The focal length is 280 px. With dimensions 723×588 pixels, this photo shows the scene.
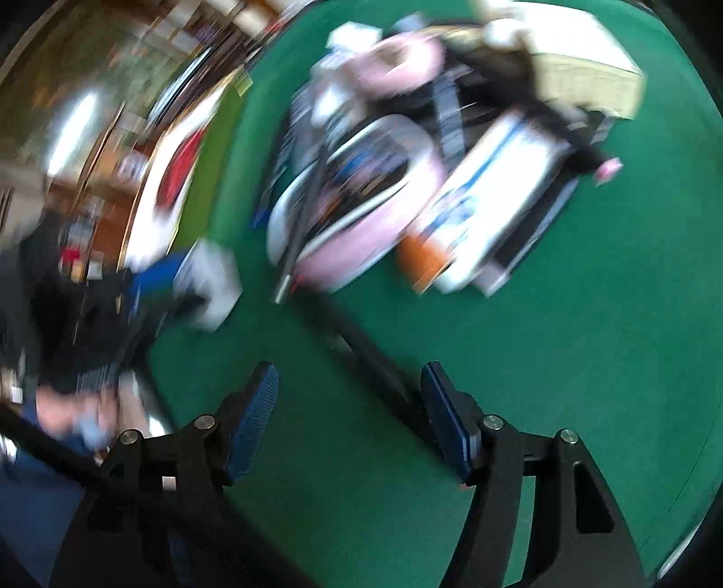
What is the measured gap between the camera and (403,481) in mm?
116

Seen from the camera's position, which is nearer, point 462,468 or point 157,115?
point 462,468

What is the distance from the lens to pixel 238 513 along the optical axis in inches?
6.57

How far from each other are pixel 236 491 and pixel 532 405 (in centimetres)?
21.6

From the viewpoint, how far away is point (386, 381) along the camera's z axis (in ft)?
0.415

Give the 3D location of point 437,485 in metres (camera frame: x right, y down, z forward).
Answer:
(0.043, 0.091, 0.107)

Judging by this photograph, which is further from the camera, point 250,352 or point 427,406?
point 250,352

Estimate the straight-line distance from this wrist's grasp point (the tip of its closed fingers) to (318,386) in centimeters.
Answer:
3.5

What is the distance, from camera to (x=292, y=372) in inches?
6.57

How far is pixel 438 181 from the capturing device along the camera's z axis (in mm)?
123

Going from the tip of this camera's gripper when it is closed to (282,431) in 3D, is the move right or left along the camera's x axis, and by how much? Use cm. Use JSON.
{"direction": "left", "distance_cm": 4.2}

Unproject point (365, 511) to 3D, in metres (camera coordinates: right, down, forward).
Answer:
(0.010, 0.119, 0.121)

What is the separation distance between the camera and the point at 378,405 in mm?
134

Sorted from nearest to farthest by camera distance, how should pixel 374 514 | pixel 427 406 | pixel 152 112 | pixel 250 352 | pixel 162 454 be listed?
pixel 162 454
pixel 427 406
pixel 374 514
pixel 250 352
pixel 152 112

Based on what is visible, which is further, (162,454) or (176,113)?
(176,113)

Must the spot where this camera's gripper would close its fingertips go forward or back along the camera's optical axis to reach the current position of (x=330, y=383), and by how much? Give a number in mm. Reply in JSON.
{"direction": "forward", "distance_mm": 22}

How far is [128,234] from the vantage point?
1.126 feet

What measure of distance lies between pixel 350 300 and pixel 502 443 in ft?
0.365

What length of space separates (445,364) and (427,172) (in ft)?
0.301

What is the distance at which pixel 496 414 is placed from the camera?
0.337ft

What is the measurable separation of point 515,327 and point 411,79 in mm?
154

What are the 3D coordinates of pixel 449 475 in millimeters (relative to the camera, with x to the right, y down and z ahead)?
(48, 84, 105)

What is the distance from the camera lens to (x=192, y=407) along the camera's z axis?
220 mm

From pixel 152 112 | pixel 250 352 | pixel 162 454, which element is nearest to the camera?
pixel 162 454

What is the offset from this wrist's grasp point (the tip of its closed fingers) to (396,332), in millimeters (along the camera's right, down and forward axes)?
(23, -18, 9)

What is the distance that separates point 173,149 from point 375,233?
0.464m
